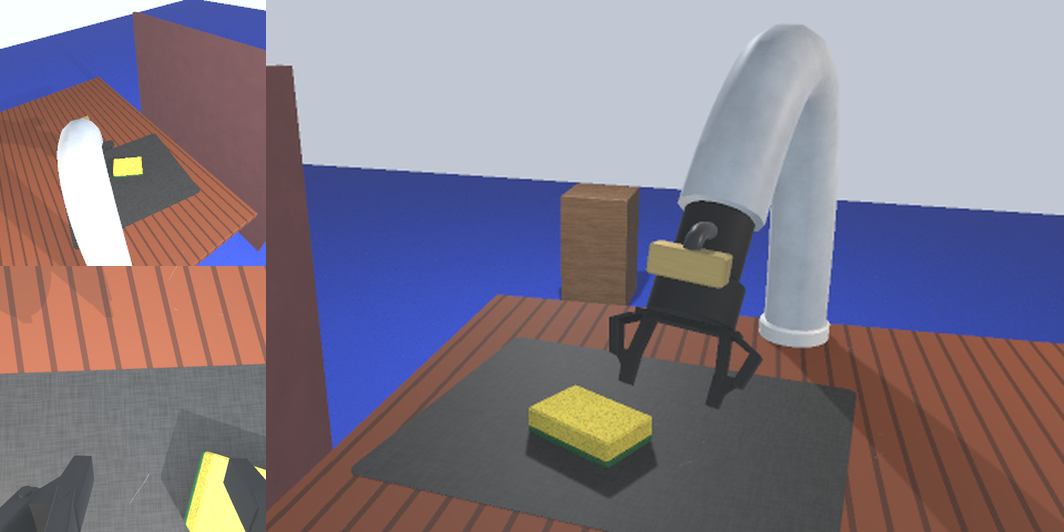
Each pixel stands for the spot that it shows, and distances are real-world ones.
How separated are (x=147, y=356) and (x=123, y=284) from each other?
7.9cm

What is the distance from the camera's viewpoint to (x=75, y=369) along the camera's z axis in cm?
19.7

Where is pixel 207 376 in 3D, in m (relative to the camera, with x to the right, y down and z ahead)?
(0.073, -0.022, 0.201)

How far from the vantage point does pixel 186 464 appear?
18.9 centimetres

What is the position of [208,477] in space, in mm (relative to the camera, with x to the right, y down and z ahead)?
(60, 63, 164)

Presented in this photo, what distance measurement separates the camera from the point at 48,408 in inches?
7.53

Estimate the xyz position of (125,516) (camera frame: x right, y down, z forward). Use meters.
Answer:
(-0.007, 0.103, 0.181)

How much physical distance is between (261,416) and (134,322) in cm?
15.6

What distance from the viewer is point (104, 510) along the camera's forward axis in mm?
181

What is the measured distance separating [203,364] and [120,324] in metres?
0.091

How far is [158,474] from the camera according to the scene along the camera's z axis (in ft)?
0.613

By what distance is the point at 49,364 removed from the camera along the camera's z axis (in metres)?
0.197

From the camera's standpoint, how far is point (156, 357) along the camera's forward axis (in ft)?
0.663

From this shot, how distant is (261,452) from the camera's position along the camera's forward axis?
0.193 metres

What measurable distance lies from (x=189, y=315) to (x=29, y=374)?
0.546ft

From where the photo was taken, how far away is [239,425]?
0.642 ft

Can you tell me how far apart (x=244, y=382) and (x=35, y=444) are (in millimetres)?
206
